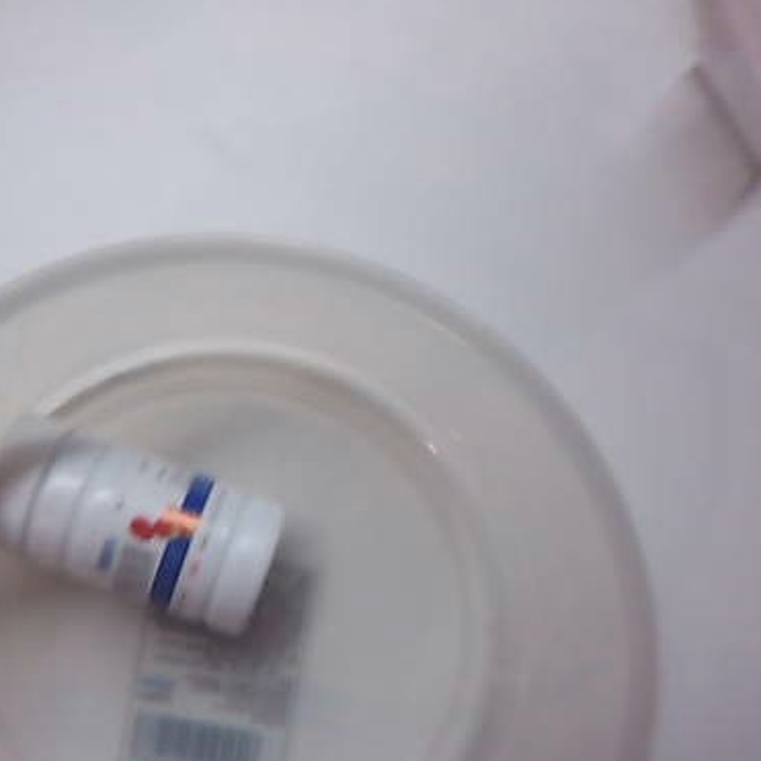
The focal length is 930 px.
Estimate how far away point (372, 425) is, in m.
0.234
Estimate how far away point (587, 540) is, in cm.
23.6
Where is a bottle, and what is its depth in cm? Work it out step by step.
Pixel: (144, 528)
Edges: (103, 587), (153, 456)
Apparent size = sqrt((153 - 103)^2 + (587 - 456)^2) = 140 px
True size ≈ 3.0 cm
Depth = focal length * true size / apparent size = 930 * 3.0 / 140 = 19.9 cm
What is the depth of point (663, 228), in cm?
23.8
